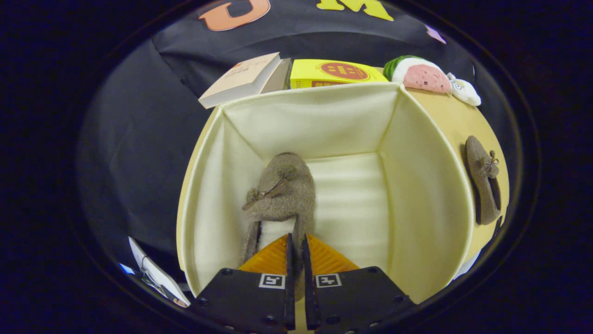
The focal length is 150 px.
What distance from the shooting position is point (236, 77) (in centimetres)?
27.1

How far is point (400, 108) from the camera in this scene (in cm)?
11.6

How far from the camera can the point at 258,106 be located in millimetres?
135

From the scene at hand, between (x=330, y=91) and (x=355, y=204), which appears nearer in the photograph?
(x=330, y=91)

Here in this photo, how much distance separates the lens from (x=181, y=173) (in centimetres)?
66.2

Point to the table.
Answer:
(463, 120)

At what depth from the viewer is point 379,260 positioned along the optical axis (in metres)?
0.139

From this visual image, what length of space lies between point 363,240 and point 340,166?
0.124m

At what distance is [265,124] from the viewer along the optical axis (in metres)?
0.157

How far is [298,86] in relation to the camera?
0.290 m

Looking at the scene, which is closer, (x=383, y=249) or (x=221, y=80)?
(x=383, y=249)

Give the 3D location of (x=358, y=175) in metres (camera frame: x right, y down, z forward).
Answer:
(0.081, 0.009, 0.199)

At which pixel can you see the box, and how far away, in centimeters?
(426, 195), 9.7 centimeters

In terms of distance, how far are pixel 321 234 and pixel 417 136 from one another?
0.168 m

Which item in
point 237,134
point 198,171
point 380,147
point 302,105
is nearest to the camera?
point 198,171

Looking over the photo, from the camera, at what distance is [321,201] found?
0.194m

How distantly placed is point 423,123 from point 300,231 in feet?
0.537

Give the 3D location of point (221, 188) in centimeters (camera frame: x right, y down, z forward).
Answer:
(-7.9, 2.1, 13.2)

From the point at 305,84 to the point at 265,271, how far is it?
36.4 centimetres
